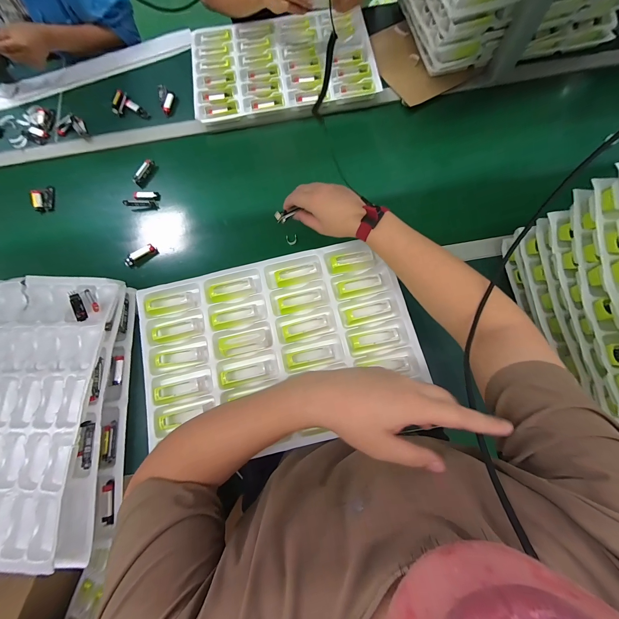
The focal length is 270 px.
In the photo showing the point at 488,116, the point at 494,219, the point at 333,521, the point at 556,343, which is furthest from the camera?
the point at 494,219

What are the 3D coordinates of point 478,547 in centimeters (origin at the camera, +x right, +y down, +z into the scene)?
(5.4, 7.7, 8.8)

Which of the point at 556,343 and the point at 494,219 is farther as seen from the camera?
the point at 494,219

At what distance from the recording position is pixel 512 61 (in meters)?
0.65

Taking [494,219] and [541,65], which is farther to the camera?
[494,219]

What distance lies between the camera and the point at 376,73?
68.6 centimetres

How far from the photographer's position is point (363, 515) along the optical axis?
24.6 cm

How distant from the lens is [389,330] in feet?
1.51

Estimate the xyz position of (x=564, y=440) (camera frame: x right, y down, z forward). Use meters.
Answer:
(0.216, 0.111, 0.231)

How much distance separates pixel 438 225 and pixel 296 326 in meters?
1.00

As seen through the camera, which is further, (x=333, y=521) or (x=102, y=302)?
(x=102, y=302)

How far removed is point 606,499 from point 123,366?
26.05 inches

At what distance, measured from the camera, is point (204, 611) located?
0.19m

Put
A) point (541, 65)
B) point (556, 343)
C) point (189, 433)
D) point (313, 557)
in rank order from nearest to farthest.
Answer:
1. point (313, 557)
2. point (189, 433)
3. point (556, 343)
4. point (541, 65)

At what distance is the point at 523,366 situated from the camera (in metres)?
0.29

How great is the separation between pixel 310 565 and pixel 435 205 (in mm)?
1253

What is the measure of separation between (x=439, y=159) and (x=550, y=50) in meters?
0.39

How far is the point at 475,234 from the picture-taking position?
1.18 meters

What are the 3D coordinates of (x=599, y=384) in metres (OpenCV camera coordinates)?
(0.394, 0.102, 0.371)

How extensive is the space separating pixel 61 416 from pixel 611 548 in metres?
0.66

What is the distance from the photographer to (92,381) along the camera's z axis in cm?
47.1

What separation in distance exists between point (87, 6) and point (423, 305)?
1.16 metres

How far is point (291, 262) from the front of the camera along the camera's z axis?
50.2 cm
